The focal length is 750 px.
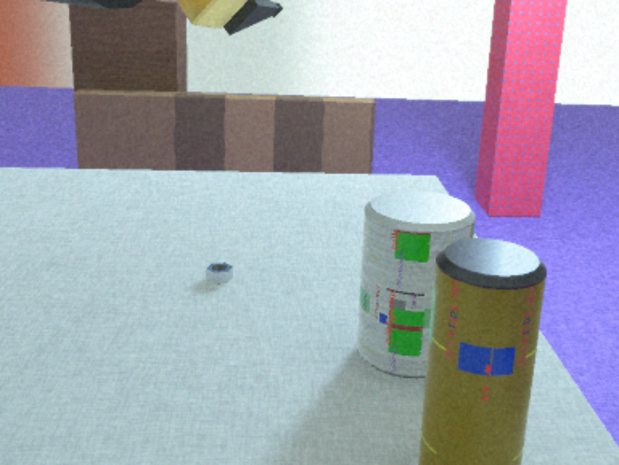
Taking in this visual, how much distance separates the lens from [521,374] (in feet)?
1.16

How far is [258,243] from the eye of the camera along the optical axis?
0.71m

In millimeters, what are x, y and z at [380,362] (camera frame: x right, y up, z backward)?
(48, -86, -503)

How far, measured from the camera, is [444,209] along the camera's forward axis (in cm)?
48.7

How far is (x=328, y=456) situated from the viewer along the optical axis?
428 mm

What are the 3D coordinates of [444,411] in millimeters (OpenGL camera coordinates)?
(66, -86, -365)

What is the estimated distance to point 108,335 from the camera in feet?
1.80

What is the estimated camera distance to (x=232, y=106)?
7.072 feet

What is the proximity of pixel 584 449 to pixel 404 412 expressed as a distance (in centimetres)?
10.7

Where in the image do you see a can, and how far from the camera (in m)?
[404, 275], 0.473 m

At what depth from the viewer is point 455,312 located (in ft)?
1.13

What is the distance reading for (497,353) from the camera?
344 mm

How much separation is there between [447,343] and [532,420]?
143 millimetres

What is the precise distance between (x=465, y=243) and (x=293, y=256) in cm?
33.2

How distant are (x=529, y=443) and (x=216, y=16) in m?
0.41
